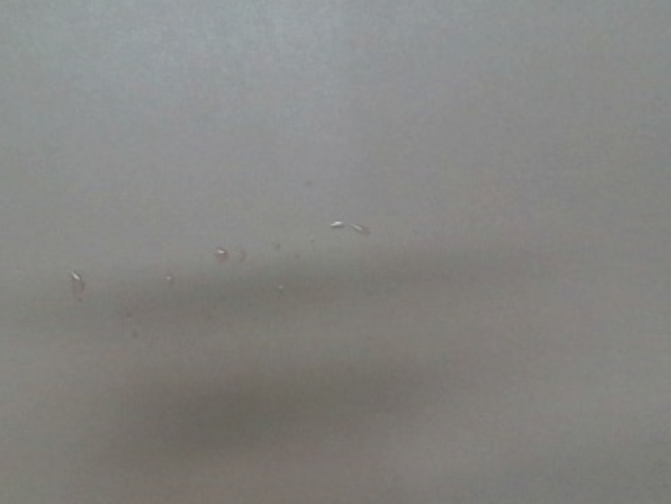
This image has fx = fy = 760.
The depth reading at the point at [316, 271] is 54 cm.
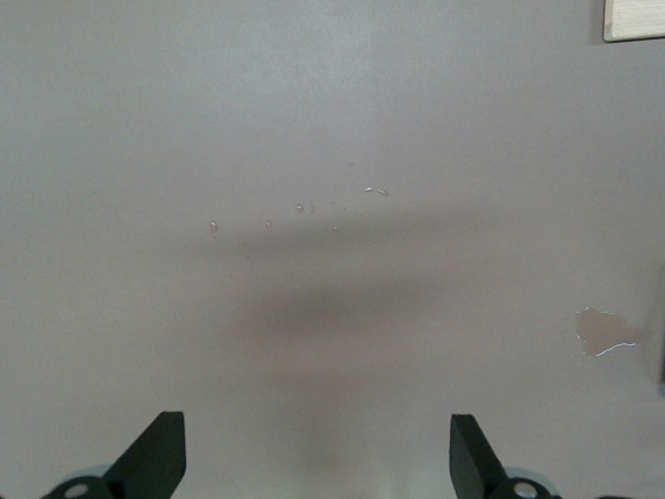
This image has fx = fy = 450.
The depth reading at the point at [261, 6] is 47 cm.
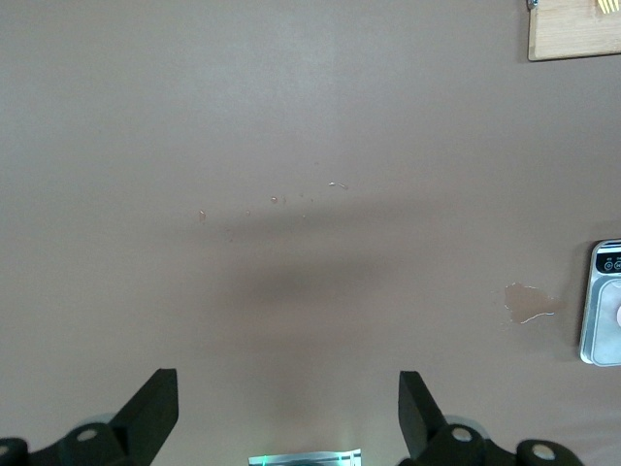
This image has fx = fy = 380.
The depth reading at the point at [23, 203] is 52 cm.
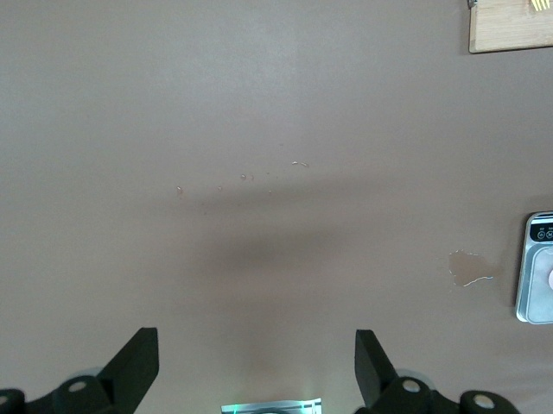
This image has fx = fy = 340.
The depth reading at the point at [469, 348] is 63 cm.
